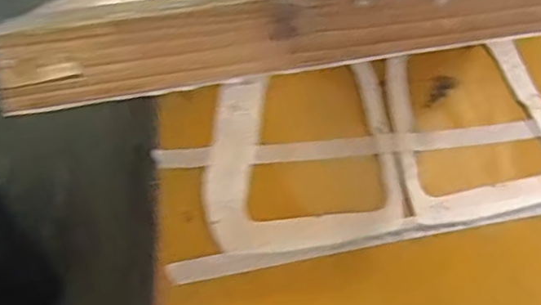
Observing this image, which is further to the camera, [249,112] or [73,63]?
[249,112]

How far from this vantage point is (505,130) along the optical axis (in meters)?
0.42

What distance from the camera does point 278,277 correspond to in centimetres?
39.9

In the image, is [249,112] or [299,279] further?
[249,112]

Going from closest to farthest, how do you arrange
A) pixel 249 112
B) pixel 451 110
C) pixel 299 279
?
pixel 299 279
pixel 249 112
pixel 451 110

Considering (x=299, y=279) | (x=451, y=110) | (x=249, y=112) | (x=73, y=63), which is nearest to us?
(x=73, y=63)

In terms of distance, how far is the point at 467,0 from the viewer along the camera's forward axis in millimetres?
215

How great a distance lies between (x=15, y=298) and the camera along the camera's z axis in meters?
0.48

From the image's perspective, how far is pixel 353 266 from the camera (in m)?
0.40

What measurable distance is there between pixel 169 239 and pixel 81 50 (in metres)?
0.22

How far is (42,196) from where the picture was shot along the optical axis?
1.705 ft

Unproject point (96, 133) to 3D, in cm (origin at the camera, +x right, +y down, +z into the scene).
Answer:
(-15.0, -1.8, 55.3)

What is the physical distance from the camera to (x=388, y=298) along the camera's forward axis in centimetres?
38.9

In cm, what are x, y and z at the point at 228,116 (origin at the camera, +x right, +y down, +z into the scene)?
(-3.0, -2.8, 46.4)

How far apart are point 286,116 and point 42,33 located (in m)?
0.25

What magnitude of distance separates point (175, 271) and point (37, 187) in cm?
17.7

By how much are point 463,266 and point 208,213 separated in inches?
7.19

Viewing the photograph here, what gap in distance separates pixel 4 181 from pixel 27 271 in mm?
92

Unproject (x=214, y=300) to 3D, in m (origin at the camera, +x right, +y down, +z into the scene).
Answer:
(-0.034, 0.094, 0.396)

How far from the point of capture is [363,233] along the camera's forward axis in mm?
407

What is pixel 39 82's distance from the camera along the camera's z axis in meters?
0.23

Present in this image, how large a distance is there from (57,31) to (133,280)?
0.921 ft
